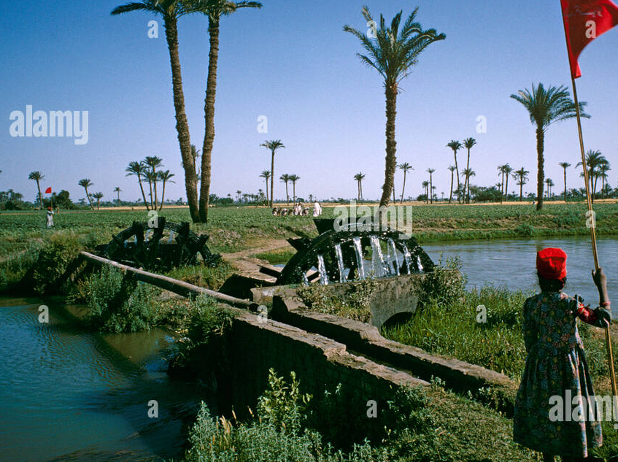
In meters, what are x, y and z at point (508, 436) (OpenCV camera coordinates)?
(1.63, 1.68, 3.80)

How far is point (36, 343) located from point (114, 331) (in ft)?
5.08

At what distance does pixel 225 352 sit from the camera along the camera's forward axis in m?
8.01

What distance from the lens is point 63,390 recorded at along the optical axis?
8356 mm

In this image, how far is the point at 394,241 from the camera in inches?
415

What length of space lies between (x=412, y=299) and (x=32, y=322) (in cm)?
958

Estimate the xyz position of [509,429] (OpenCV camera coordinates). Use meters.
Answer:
(1.69, 1.67, 3.91)

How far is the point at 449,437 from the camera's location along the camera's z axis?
3.71 m

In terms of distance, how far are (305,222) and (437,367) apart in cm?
3199

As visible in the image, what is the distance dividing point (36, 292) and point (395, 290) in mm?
13416

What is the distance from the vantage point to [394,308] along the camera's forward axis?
910 centimetres

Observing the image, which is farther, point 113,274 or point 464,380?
point 113,274

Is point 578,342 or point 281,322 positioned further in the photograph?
point 281,322

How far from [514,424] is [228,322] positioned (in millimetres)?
5351

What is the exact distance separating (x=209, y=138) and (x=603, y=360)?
22714mm

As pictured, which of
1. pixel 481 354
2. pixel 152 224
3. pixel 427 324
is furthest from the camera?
pixel 152 224

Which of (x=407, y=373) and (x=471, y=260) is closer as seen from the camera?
(x=407, y=373)

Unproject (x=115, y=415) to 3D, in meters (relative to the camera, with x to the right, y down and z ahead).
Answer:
(-2.71, 2.64, 7.35)

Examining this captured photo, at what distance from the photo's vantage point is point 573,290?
44.9 feet

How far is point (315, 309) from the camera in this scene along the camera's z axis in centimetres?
804

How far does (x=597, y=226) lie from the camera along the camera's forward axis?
37.1 metres

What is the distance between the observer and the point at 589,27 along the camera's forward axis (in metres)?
3.79

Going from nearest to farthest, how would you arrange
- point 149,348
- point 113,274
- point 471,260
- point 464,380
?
point 464,380, point 149,348, point 113,274, point 471,260
